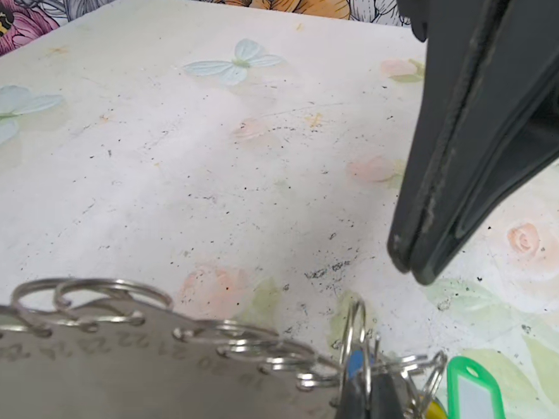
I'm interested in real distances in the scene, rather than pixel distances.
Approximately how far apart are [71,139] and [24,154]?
1.46 inches

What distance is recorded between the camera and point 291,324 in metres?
0.277

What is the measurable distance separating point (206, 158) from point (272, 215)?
0.097m

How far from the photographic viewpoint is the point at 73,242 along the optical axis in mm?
354

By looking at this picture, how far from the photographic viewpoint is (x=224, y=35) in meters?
0.595

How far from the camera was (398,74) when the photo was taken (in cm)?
47.5

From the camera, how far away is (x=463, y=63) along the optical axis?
86mm

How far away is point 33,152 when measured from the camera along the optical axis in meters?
0.442

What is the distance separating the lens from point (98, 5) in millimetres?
754

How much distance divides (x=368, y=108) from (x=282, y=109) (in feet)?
0.296

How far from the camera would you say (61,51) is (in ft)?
1.952

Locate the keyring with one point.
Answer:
(121, 387)

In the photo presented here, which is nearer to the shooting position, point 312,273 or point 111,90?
point 312,273

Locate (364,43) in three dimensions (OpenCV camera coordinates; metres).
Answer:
(0.113, -0.207, 0.539)

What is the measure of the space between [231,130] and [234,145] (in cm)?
2.5

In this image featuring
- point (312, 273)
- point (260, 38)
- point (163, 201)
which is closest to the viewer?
point (312, 273)

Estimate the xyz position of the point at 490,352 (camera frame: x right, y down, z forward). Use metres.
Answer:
(0.125, 0.080, 0.241)
